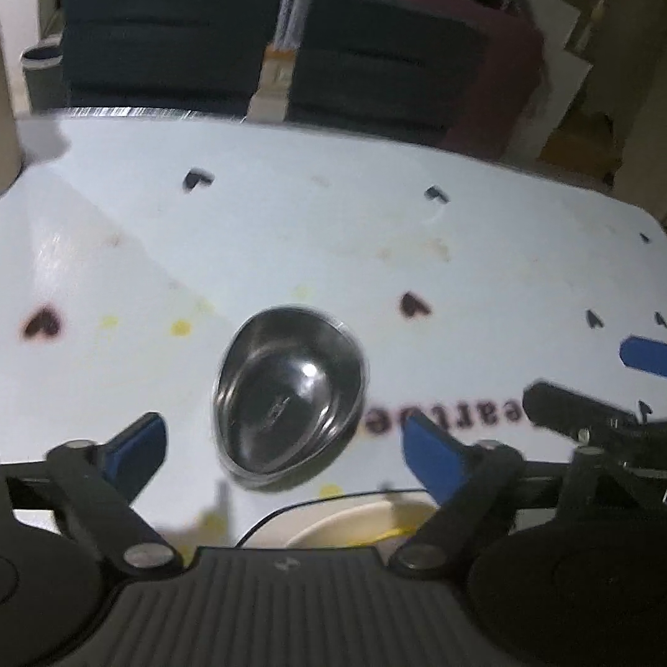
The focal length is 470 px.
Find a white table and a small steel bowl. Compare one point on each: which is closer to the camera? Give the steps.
White table: pixel (225, 232), depth ≈ 37.8 cm
Small steel bowl: pixel (287, 397), depth ≈ 28.5 cm
Comparison: 28.5 < 37.8
Closer: small steel bowl
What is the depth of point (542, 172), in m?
2.196
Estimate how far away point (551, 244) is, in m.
0.479
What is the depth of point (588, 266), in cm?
47.3
